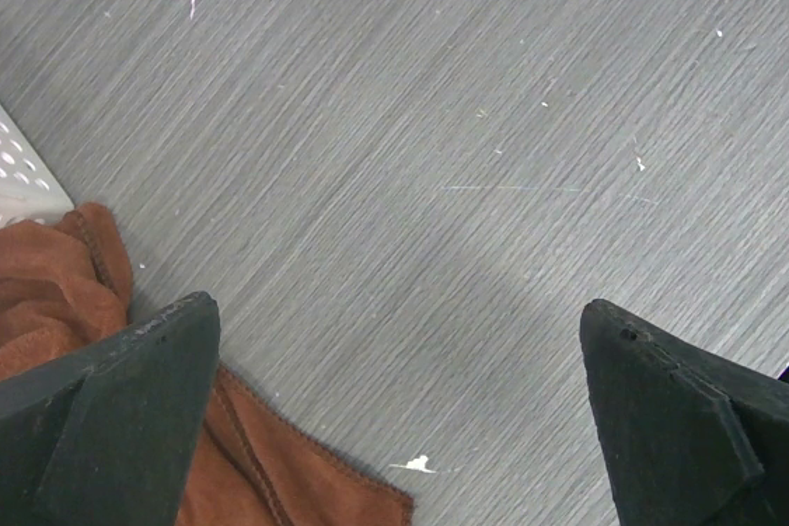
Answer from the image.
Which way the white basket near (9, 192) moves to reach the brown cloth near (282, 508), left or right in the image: right.
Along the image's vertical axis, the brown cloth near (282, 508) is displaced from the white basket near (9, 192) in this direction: down.
